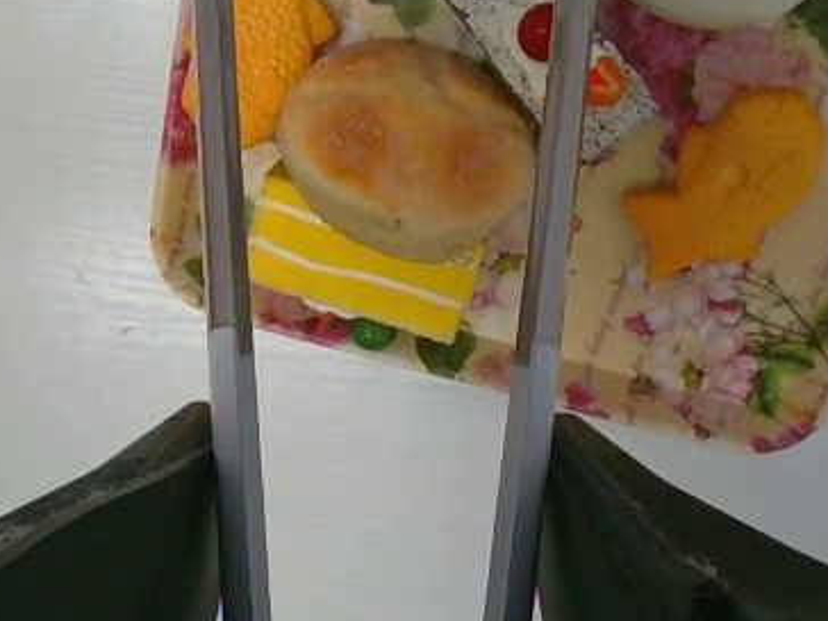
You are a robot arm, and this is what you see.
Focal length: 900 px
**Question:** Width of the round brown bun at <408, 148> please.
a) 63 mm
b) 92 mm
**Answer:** a

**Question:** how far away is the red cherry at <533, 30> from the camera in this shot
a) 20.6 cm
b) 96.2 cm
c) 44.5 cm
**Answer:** a

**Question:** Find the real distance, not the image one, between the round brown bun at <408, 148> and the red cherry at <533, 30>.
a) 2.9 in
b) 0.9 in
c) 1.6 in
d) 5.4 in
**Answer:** c

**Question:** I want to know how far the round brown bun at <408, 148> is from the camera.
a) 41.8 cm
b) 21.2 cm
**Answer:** b

